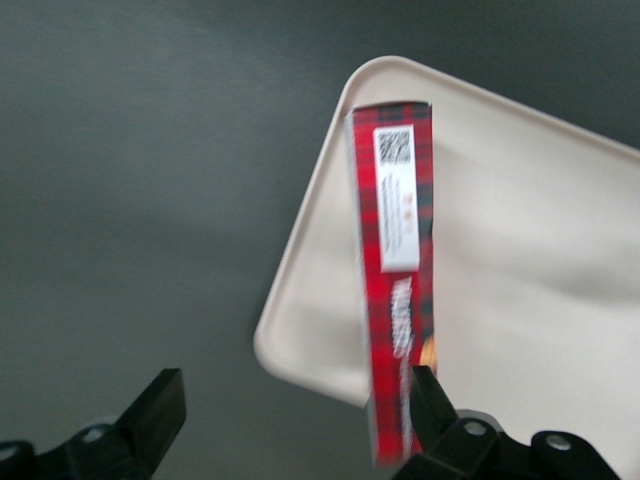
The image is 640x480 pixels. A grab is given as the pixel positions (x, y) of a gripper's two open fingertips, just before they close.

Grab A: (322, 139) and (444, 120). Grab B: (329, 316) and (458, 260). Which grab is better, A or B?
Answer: B

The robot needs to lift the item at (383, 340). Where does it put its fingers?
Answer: [[341, 282], [443, 275]]

